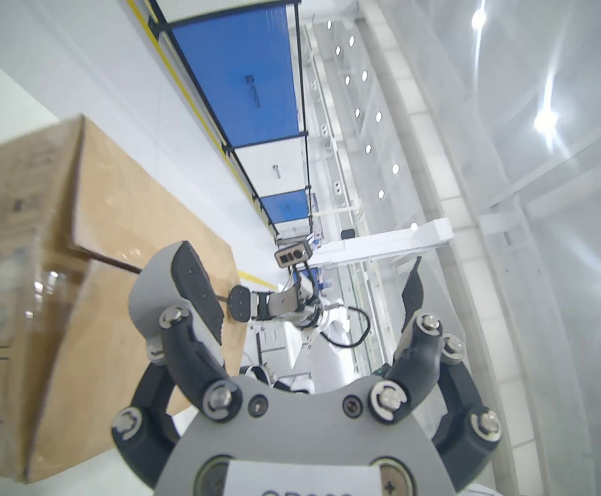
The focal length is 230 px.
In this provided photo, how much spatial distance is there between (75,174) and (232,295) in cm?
23.6

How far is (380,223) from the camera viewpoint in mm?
7946

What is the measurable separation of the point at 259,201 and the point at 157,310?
4729mm

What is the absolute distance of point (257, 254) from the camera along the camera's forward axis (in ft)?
13.338

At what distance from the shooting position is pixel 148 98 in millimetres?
1505

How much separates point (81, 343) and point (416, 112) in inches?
301.63

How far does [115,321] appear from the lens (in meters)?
0.153

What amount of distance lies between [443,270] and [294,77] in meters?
6.742

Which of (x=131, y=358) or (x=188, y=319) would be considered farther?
(x=131, y=358)

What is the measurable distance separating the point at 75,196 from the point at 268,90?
278.2cm

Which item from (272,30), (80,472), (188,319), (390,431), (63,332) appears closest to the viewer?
(390,431)

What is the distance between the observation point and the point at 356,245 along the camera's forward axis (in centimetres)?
615.2

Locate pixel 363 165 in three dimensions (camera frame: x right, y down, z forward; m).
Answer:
(2.019, -2.908, 7.887)

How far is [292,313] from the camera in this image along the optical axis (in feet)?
1.185

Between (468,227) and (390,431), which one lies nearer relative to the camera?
(390,431)

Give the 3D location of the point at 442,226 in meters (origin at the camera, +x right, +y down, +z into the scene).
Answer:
(3.689, -0.588, 6.002)

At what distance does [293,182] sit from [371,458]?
4259 mm

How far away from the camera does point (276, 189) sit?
4.278 metres

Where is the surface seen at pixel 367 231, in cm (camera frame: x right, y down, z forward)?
(221.1, -59.2, 800.8)

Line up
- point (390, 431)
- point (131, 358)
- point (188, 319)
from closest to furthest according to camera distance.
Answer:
1. point (390, 431)
2. point (188, 319)
3. point (131, 358)

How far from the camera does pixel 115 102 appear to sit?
1197 mm

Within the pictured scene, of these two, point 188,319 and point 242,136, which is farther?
point 242,136

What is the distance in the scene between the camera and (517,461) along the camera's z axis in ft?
11.557
